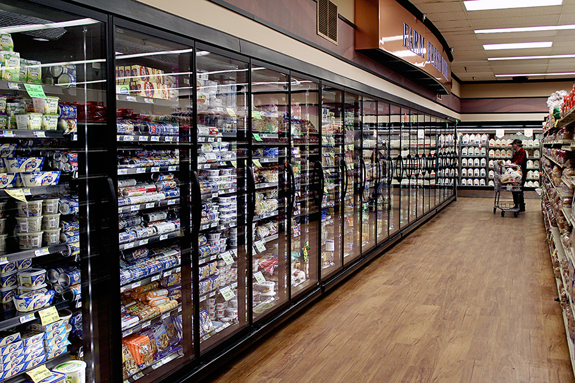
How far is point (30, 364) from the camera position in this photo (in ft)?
7.07

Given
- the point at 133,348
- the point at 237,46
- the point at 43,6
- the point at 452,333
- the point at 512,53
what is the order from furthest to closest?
1. the point at 512,53
2. the point at 452,333
3. the point at 237,46
4. the point at 133,348
5. the point at 43,6

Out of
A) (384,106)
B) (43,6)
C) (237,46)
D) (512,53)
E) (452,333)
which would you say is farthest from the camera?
(512,53)

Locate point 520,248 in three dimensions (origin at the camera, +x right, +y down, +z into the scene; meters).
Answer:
(3.60, 0.89, 7.36)

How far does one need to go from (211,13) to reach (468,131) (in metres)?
14.5

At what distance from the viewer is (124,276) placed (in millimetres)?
2664

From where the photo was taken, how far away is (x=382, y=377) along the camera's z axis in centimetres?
318

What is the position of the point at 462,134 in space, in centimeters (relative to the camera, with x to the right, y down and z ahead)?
(585, -191, 1584)

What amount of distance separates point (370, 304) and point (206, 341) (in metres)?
2.00

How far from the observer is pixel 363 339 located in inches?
150

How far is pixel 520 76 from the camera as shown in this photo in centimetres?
1462

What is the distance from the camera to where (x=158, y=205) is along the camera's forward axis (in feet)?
9.38

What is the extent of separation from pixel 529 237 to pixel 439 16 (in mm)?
4078

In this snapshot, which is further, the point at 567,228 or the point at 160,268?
the point at 567,228

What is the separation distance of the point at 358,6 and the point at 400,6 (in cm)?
104

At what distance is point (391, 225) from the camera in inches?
306

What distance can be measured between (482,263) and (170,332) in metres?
4.75

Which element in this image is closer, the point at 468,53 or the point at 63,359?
the point at 63,359

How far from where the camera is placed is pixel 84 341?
7.86 feet

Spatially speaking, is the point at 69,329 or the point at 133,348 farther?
the point at 133,348

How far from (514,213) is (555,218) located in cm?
559

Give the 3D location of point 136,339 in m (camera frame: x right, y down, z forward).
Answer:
(-0.90, 0.88, 2.82)

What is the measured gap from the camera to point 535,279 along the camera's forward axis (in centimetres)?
561
